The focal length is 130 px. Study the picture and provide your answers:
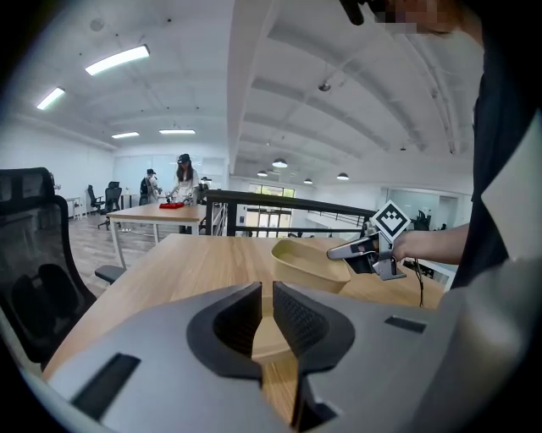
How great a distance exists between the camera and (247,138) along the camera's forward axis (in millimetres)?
4890

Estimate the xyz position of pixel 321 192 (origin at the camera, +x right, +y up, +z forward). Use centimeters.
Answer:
(286.8, 146.0, 691.6)

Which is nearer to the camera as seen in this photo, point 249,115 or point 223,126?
point 249,115

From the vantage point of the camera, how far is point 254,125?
404.5 centimetres

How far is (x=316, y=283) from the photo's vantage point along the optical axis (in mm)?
204

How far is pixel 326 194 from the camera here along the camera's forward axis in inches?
265.99

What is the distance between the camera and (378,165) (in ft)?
15.639

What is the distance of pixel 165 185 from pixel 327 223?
7783 millimetres

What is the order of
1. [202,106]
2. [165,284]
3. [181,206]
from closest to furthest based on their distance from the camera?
[165,284] < [181,206] < [202,106]

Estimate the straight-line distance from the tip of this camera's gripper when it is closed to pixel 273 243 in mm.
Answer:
596

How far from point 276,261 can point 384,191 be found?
7444 millimetres

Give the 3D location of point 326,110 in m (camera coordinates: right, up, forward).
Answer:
(1.592, 3.093, 2.856)

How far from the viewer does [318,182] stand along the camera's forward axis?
695.9 centimetres

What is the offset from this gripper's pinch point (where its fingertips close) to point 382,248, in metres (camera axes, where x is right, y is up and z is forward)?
(0.213, -0.007, 0.093)

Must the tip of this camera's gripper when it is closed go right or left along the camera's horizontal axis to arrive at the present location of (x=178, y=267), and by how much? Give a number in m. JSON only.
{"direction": "left", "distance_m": 0.317}

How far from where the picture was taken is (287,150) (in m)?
5.419

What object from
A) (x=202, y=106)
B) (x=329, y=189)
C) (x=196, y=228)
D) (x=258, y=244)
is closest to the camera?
(x=258, y=244)

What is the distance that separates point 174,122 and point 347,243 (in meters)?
6.066

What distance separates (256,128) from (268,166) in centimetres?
265.2

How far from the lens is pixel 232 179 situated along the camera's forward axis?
7.005 m

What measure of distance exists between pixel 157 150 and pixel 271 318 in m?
6.599

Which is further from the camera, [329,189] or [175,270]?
[329,189]

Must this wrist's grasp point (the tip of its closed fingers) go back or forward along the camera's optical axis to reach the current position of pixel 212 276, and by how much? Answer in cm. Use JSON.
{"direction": "forward", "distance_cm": 25.0}

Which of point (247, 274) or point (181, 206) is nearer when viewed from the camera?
point (247, 274)

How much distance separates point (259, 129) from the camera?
4.290m

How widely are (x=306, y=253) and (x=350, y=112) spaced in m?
4.566

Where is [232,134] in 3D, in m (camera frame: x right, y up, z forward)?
(-0.836, 1.822, 2.451)
